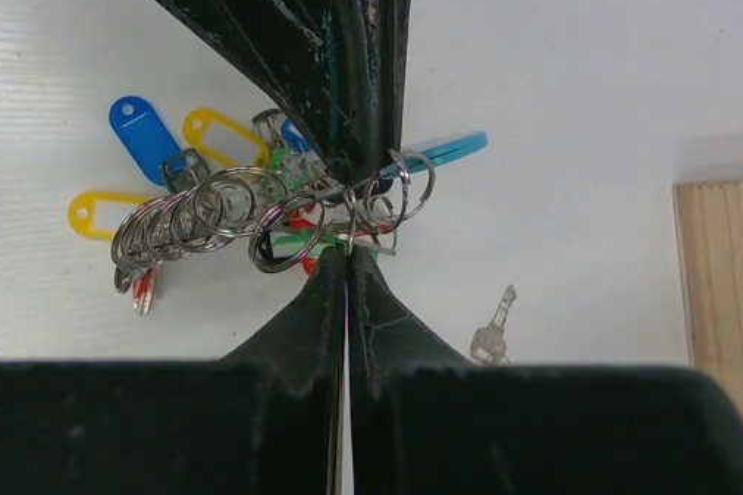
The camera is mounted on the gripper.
Between the blue tag at 138,125 and the key at 488,348, which is at greater depth? Reply in plain English.
Answer:
Farther: the key
Can you tell how far the yellow tag at 210,132 is from the camera (inches)? Reply in plain English.
Answer:
Around 11.7 inches.
how big is the blue tag at 138,125 lengthwise
Answer in inches. Reply in plain English.
Answer:
around 1.4 inches
What's the grasp width for the blue tag at 138,125 (inches)? Reply in plain English.
Answer:
Just about 0.8 inches.
